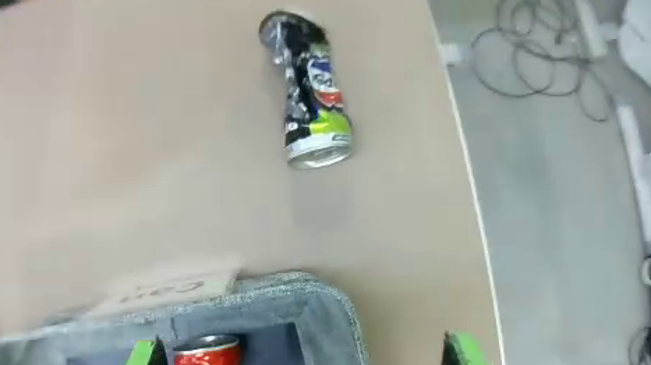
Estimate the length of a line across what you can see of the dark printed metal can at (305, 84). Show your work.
True size ≈ 12.9 cm
Edge pixels: (289, 11), (324, 164)
Size in the image = √((324 - 289)² + (164 - 11)²) = 157 px
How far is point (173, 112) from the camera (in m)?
0.429
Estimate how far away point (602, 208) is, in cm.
127.8
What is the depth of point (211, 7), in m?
0.437
